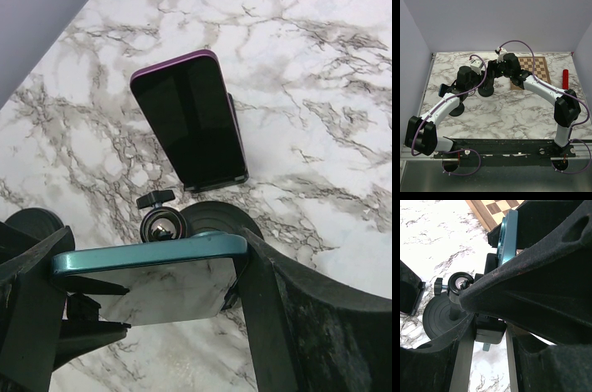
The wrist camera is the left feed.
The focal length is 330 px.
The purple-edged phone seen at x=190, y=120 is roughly 0.07 m across.
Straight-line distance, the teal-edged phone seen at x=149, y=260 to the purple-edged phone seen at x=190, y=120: 0.20 m.
